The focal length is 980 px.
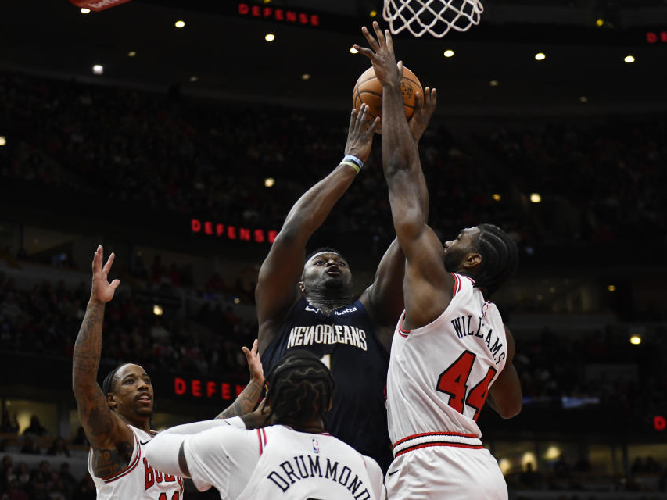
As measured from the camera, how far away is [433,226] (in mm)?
30214

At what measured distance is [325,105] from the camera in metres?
34.6

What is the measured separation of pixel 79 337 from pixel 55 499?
41.8 ft

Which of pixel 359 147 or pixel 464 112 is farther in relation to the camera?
pixel 464 112

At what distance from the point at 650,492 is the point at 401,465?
21239 millimetres

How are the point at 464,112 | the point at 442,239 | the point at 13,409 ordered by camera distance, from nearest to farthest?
1. the point at 13,409
2. the point at 442,239
3. the point at 464,112

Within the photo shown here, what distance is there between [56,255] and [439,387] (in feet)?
76.7

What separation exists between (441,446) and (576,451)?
2509 centimetres

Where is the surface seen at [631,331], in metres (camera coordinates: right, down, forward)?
(9.09, 2.49, 29.67)

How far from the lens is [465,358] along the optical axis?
4898 millimetres

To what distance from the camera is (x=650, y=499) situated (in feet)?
77.2

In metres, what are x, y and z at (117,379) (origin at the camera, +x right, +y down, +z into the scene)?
(-1.40, 0.84, 6.37)

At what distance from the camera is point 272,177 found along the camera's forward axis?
1228 inches

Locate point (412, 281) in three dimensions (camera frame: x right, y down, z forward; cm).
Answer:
(39, 16, 484)

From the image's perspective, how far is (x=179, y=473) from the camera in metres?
3.94

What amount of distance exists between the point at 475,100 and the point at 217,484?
107 feet

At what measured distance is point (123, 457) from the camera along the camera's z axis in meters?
5.83

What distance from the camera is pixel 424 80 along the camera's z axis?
3359cm

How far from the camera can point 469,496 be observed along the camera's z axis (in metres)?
4.67

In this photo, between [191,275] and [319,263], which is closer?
[319,263]

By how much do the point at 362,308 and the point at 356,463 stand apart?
1.95 meters

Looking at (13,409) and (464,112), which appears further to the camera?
(464,112)

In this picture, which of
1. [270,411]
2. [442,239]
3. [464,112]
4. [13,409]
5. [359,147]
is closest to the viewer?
[270,411]
